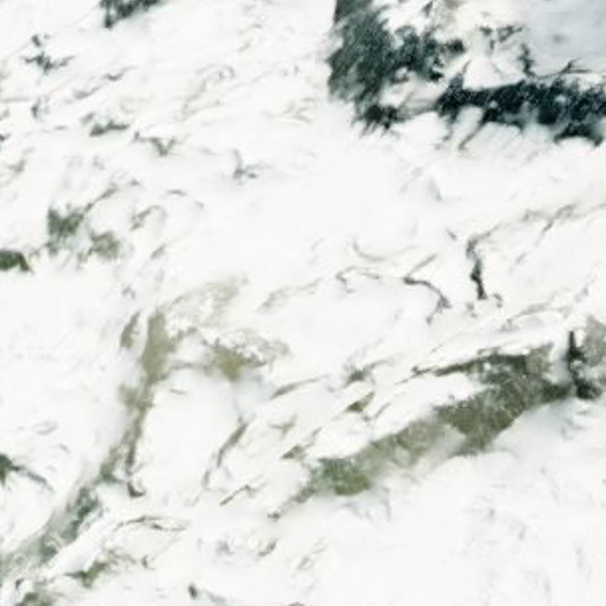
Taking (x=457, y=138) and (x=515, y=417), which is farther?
(x=457, y=138)

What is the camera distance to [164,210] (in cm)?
447

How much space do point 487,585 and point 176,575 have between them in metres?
1.44

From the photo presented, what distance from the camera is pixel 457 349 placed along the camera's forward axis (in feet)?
11.4

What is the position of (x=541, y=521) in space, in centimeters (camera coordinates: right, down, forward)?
(104, 99, 295)

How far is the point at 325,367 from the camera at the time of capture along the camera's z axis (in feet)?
11.4

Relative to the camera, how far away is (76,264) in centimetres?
443

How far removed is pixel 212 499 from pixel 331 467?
2.15 feet

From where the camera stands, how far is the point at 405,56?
15.1 ft

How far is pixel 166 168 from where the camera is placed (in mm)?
4605

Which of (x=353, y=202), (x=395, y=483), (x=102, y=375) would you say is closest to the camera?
(x=395, y=483)

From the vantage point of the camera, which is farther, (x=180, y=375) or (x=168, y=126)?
(x=168, y=126)

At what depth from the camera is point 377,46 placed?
4.73 meters

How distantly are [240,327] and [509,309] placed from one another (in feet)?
4.58

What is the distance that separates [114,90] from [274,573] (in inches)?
159

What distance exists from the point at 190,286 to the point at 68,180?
5.14 feet

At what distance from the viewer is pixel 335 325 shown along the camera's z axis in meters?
3.61

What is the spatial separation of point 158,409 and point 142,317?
675mm

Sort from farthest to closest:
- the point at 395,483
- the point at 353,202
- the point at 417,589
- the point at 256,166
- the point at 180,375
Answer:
the point at 256,166
the point at 353,202
the point at 180,375
the point at 395,483
the point at 417,589

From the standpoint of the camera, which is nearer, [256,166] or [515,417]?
[515,417]

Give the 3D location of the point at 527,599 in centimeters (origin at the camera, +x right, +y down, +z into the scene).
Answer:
(95, 128, 277)

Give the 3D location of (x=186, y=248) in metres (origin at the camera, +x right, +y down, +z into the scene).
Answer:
(-0.78, -0.34, 4.20)

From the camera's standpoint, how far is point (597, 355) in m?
3.21
